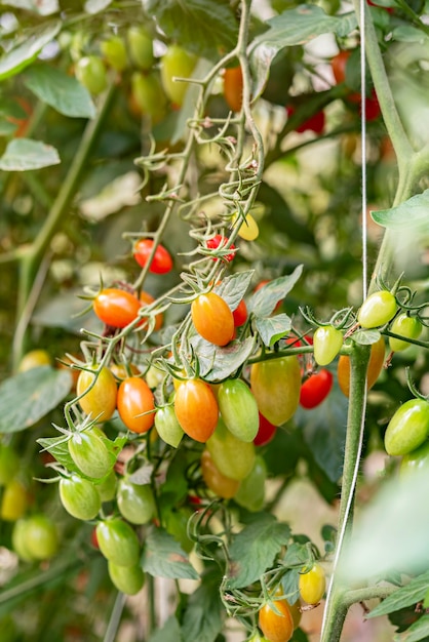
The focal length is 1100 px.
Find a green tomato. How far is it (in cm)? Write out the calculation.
Location: (238, 409)
Opposite edges: (228, 379), (249, 440)
Size in pixels = √((249 − 228)² + (440 − 379)²) = 65 px
Physical size ≈ 3.5 cm
Distance from the camera = focal length × physical size / size in pixels = 1100 × 3.5 / 65 = 59.2 cm
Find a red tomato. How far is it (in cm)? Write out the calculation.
Location: (135, 404)
Opposite edges: (130, 376), (142, 432)
Size in pixels = √((142 − 130)² + (432 − 376)²) = 57 px
Physical size ≈ 3.2 cm
Distance from the camera = focal length × physical size / size in pixels = 1100 × 3.2 / 57 = 61.8 cm
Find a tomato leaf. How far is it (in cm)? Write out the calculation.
Location: (256, 550)
Opposite edges: (228, 587), (276, 520)
Size in pixels = √((276 − 228)² + (587 − 520)²) = 82 px
Physical size ≈ 5.0 cm
Distance from the camera = focal length × physical size / size in pixels = 1100 × 5.0 / 82 = 67.1 cm
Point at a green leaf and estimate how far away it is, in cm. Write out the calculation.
Location: (293, 36)
Opposite edges: (250, 62), (353, 12)
Size in pixels = √((353 − 250)² + (62 − 12)²) = 114 px
Physical size ≈ 7.3 cm
Distance from the camera = focal length × physical size / size in pixels = 1100 × 7.3 / 114 = 70.4 cm
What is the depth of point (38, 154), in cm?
80.9
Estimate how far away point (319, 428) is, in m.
0.799
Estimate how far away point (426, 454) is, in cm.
57.4
